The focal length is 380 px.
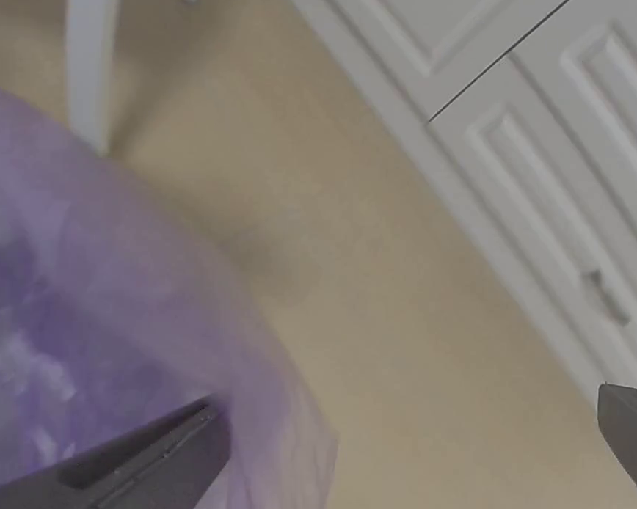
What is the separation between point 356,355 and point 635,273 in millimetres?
417

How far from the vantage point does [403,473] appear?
0.427 metres

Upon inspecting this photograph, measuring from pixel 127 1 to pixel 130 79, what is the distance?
0.160 metres

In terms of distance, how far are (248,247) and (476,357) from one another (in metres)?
0.369

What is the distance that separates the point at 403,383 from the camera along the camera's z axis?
0.476m

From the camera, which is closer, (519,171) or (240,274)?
(240,274)

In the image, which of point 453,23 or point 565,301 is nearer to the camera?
point 453,23

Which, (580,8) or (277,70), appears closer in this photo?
(580,8)

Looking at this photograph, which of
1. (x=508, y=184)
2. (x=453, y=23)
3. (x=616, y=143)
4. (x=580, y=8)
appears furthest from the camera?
(x=508, y=184)

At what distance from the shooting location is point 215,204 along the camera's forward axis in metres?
0.459

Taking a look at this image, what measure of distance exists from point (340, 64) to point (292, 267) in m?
0.409

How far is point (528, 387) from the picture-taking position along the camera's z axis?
563mm

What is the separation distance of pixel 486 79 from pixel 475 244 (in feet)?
0.960

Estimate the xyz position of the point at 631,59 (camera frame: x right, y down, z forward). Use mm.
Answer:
(353, -223, 304)

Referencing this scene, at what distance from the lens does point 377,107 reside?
64.1 centimetres

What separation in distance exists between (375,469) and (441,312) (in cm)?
24.3

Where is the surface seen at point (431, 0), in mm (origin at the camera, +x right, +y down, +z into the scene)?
(148, -366, 458)

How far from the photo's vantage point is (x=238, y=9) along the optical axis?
0.588 m

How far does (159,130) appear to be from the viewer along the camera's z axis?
45.7 cm

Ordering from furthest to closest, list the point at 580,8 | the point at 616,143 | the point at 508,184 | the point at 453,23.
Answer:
the point at 508,184 > the point at 453,23 > the point at 616,143 > the point at 580,8

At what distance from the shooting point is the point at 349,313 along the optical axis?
48.4cm

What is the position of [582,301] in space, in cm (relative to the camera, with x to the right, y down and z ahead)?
(41.8, 8.7, 51.8)

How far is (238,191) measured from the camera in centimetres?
47.9
